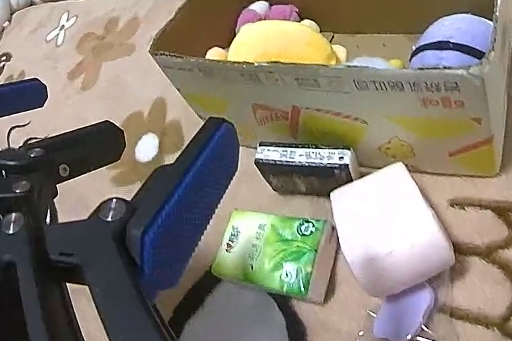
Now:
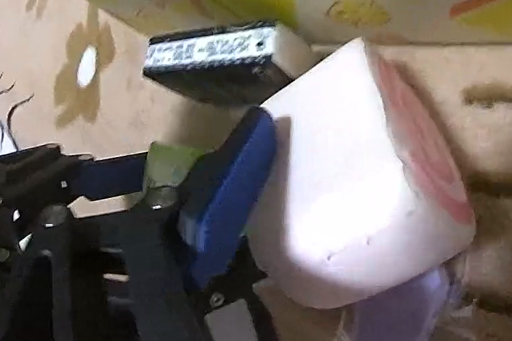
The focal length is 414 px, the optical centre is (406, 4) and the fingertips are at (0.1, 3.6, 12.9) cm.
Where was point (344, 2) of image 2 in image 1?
[393, 142]
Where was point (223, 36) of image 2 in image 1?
[316, 150]
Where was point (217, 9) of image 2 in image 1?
[305, 132]
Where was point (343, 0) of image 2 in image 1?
[393, 141]
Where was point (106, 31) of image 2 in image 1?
[175, 125]
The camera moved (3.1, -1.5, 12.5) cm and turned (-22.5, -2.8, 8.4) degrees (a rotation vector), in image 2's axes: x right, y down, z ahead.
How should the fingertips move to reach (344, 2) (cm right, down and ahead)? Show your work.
Same point in image 1: (393, 142)
Lens distortion: small
Corrected for the turn = (393, 142) rotated by (22.5, 2.8, -8.4) degrees = (421, -26)
Disparity in x = 421 - 344 = 77 px
Pixels from centre = 421 - 406 = 15 px
Depth = (focal length * move right - pixels from centre * move ahead) / disparity = (414 * 3.1 - 15 * 12.5) / 77 = (1283.4 - 187.5) / 77 = 1095.9 / 77 = 14.2 cm
Right of the camera = (x - centre x) * depth / focal length = (344 - 406) * 14.2 / 414 = -2.1 cm
Down from the camera = (y - centre y) * depth / focal length = (2 - 4) * 14.2 / 414 = -0.1 cm
From the fingertips = (right, down, depth) - fingertips = (-2.1, -0.1, 14.2) - (0.1, 3.6, 12.9) = (-2.2, -3.7, 1.3) cm
Would the fingertips close on that exact spot? no
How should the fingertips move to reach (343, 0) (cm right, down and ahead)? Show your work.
Same point in image 1: (393, 141)
Lens distortion: small
Corrected for the turn = (393, 141) rotated by (22.5, 2.8, -8.4) degrees = (421, -27)
Disparity in x = 421 - 343 = 78 px
Pixels from centre = 421 - 406 = 15 px
Depth = (focal length * move right - pixels from centre * move ahead) / disparity = (414 * 3.1 - 15 * 12.5) / 78 = (1283.4 - 187.5) / 78 = 1095.9 / 78 = 14.1 cm
Right of the camera = (x - centre x) * depth / focal length = (343 - 406) * 14.1 / 414 = -2.1 cm
Down from the camera = (y - centre y) * depth / focal length = (0 - 4) * 14.1 / 414 = -0.1 cm
From the fingertips = (right, down, depth) - fingertips = (-2.1, -0.1, 14.1) - (0.1, 3.6, 12.9) = (-2.2, -3.7, 1.2) cm
Would the fingertips close on that exact spot? no
